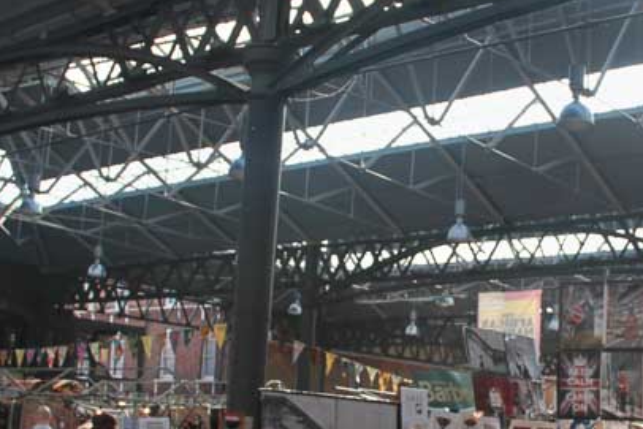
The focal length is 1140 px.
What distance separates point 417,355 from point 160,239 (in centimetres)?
1244

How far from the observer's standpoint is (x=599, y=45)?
18853mm

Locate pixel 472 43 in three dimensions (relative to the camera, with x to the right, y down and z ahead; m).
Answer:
(2.26, -2.55, 16.92)

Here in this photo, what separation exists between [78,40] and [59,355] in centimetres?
1310

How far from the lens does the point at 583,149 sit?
71.1 feet

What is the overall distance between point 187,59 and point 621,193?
11.1 m

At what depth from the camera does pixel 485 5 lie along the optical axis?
509 inches

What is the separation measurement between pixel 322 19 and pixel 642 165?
1046cm

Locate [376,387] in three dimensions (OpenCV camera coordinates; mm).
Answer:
(1007, 3177, 20864)

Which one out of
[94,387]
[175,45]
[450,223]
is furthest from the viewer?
[450,223]

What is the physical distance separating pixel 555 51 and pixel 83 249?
2113 cm

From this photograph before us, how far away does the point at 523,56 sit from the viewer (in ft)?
63.7

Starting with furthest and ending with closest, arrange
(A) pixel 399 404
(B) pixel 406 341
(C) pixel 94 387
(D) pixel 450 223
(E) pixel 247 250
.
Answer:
(B) pixel 406 341, (D) pixel 450 223, (C) pixel 94 387, (E) pixel 247 250, (A) pixel 399 404

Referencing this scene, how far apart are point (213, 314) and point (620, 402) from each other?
103 ft

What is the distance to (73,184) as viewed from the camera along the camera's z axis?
98.8 ft

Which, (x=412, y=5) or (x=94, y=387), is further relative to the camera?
(x=94, y=387)

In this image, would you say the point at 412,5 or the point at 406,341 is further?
the point at 406,341

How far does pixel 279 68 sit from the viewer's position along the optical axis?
13648mm

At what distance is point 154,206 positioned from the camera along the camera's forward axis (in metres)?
30.5

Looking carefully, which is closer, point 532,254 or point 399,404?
point 399,404

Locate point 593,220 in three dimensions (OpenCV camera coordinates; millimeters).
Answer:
(5773, 127, 23829)

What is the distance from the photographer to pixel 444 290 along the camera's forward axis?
3604cm

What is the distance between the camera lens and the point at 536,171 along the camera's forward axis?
73.8 feet
